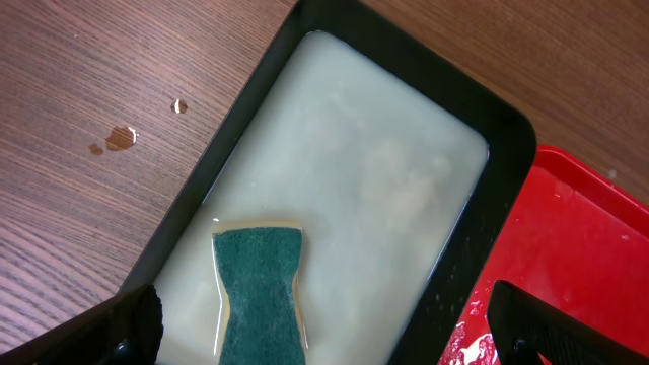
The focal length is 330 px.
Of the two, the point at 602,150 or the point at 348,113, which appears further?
the point at 602,150

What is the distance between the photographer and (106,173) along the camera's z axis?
21.1 centimetres

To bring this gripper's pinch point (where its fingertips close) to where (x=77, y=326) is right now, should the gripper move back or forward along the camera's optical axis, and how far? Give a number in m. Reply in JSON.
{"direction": "back", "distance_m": 0.027}

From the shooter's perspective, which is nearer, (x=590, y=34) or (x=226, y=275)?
(x=226, y=275)

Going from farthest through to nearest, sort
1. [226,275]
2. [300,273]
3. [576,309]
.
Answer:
[576,309], [300,273], [226,275]

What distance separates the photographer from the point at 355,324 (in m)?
0.234

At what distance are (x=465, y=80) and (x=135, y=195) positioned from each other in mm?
231

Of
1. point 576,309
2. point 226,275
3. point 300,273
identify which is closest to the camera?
point 226,275

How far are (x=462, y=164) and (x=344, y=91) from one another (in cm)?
10.8

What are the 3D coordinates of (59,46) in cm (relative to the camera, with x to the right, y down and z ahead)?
(-17.1, -8.8, 21.0)

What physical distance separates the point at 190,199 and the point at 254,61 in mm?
107

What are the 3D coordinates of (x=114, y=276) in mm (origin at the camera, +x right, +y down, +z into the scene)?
(-136, 60, 210)

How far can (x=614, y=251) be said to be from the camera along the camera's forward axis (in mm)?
277

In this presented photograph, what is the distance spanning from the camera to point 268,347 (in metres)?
0.196

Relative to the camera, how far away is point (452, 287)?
0.222 meters

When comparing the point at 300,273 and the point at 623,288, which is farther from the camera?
the point at 623,288

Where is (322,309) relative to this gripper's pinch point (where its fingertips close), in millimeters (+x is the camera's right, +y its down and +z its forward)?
(0, 55, 136)

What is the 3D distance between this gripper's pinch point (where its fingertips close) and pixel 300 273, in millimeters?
138

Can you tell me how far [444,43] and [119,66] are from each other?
0.238 meters

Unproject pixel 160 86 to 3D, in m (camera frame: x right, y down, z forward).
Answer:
(-0.110, -0.065, 0.220)

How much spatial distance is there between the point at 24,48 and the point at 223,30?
12.3 cm

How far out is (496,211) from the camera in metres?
0.225

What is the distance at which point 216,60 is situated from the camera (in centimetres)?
22.8

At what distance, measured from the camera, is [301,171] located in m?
0.233

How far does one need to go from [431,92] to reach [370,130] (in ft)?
0.176

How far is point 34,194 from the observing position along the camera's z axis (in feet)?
0.667

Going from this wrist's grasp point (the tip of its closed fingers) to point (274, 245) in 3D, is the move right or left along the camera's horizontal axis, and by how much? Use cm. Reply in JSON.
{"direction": "left", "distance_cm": 2.9}
